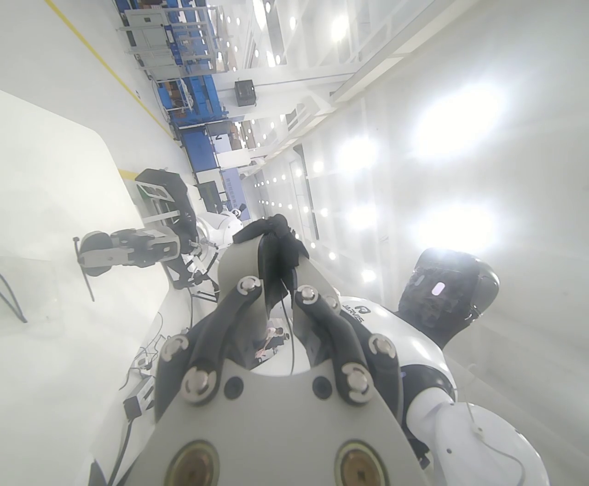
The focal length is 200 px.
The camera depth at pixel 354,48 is 3.36 m.
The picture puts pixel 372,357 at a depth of 0.07 m.
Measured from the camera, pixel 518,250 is 2.01 m away.
